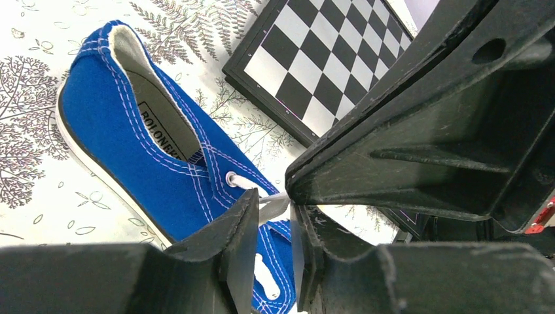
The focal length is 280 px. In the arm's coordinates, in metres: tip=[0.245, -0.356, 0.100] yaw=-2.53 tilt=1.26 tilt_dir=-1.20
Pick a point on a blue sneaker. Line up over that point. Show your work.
Blue sneaker: at (141, 135)
Going straight down, the gripper lands at: (274, 195)
Error right in the image: about -0.064 m
Error up in the image: about 0.028 m
Image right, in the arm's axes = (cos(yaw), sin(yaw)) = (cos(-2.53), sin(-2.53)) = (-0.819, -0.574)
Image up, in the arm's axes = (-sin(yaw), cos(yaw)) = (0.574, -0.819)
Move = error right * image right + error up * image up = -0.064 * (-0.819, -0.574) + 0.028 * (0.574, -0.819) = (0.068, 0.014) m
New position = tip + move = (0.245, -0.356) + (0.068, 0.014) = (0.313, -0.342) m
Length of the move = sqrt(0.068^2 + 0.014^2) = 0.069 m
Already lined up (within 0.02 m)? 0.069 >= 0.02, so no
